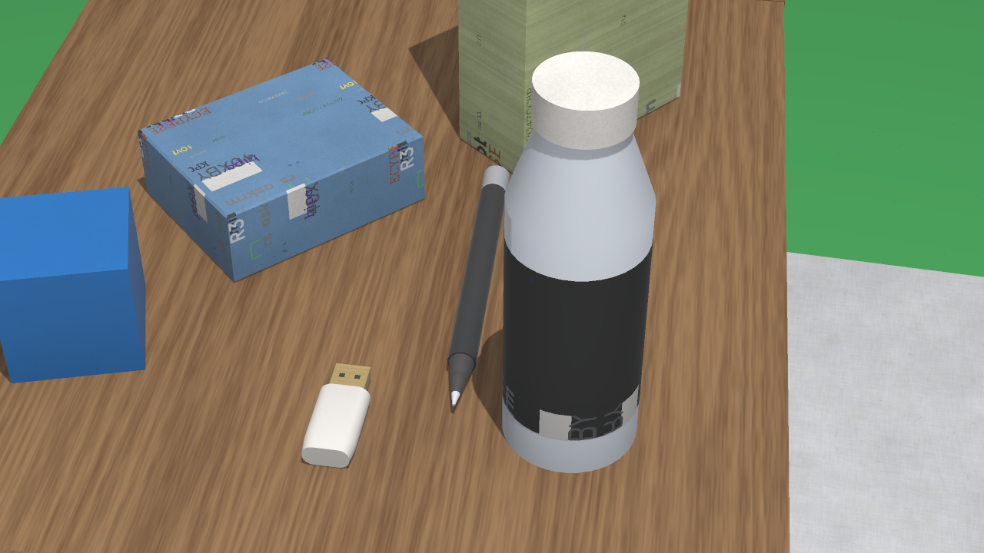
Does the box at (282, 167) sit beyond the 92 cm mark from the camera? Answer yes or no.

No.

Does the pen at (477, 279) sit beyond the 50 cm mark from the camera? Answer yes or no.

Yes.

Does the plug at (337, 417) sit beyond the 42 cm mark from the camera? Answer yes or no.

Yes.

Does the bottle at (576, 268) sit beyond the 96 cm mark from the camera? Answer yes or no.

No.

